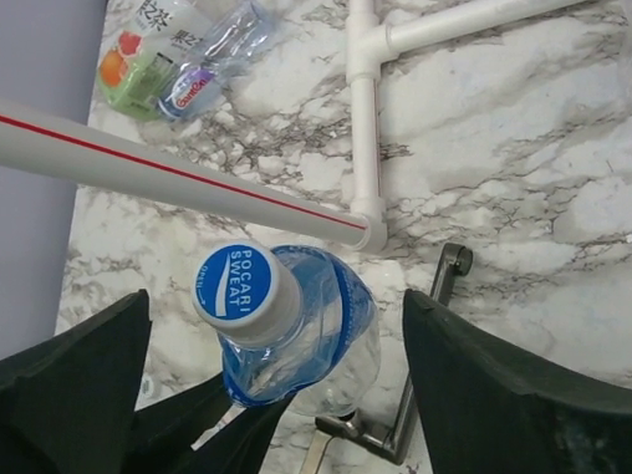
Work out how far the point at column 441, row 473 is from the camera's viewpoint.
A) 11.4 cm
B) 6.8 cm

A) 11.4 cm

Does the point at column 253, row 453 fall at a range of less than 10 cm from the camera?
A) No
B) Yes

A) No

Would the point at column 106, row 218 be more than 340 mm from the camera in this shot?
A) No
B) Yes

B) Yes

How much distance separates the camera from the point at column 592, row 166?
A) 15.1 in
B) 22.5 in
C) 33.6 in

A) 15.1 in

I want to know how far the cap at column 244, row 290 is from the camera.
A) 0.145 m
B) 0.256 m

A) 0.145 m

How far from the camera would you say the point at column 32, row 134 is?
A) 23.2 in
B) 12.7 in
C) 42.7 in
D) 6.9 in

D) 6.9 in

